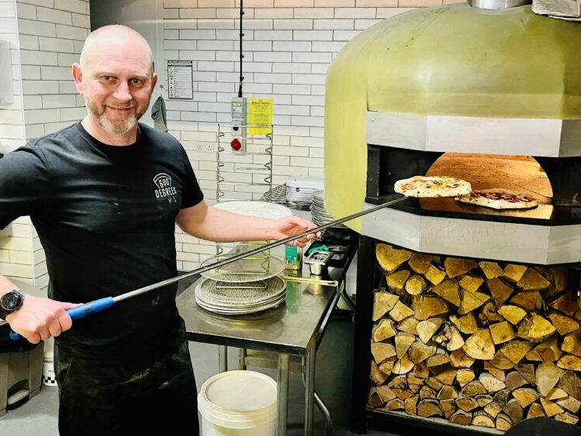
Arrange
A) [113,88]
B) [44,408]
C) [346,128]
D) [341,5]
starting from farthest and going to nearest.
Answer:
1. [341,5]
2. [44,408]
3. [346,128]
4. [113,88]

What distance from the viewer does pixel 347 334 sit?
14.3 feet

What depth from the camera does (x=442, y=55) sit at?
2.28 meters

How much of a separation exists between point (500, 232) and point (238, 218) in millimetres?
1114

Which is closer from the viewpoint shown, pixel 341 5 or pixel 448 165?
pixel 448 165

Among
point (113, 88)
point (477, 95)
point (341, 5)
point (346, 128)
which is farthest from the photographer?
point (341, 5)

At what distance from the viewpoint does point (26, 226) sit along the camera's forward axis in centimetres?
381

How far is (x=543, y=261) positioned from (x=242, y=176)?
309cm

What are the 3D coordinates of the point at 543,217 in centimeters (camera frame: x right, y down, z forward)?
(106, 0, 227)

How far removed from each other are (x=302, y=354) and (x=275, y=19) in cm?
326

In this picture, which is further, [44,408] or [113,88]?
[44,408]

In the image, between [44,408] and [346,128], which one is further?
[44,408]

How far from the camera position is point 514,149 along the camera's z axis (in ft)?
7.25

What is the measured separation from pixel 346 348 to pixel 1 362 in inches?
90.7

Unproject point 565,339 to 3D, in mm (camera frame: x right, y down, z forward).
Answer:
(1365, 601, 2681)

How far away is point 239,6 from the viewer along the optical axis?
461cm

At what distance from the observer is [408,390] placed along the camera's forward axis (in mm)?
2976

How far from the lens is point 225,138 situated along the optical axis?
4929 millimetres

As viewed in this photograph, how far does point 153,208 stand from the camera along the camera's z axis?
183 centimetres

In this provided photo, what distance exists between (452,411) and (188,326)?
5.14ft

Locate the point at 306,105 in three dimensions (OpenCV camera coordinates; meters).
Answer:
(0.14, -0.96, 4.64)

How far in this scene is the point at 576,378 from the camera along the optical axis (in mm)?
2705

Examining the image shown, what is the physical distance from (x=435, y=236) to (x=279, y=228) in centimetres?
69
